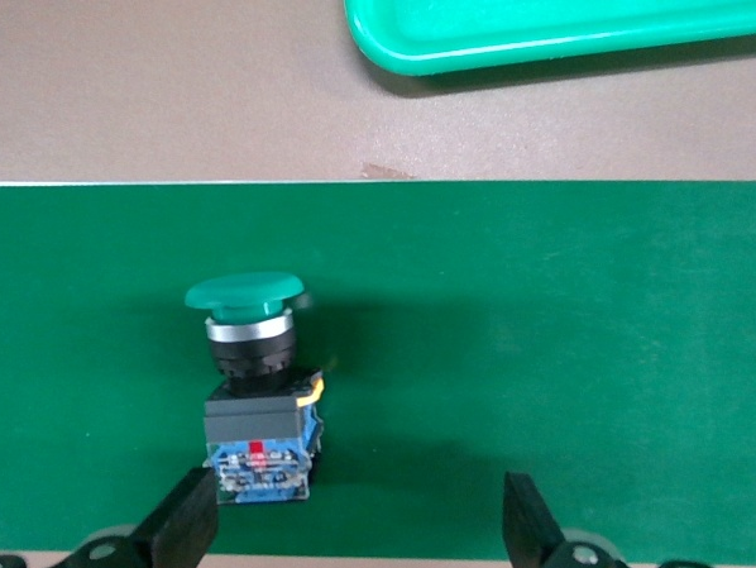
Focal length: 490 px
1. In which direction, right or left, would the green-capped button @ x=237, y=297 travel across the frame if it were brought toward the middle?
Right
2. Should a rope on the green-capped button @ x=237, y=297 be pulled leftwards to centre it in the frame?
No
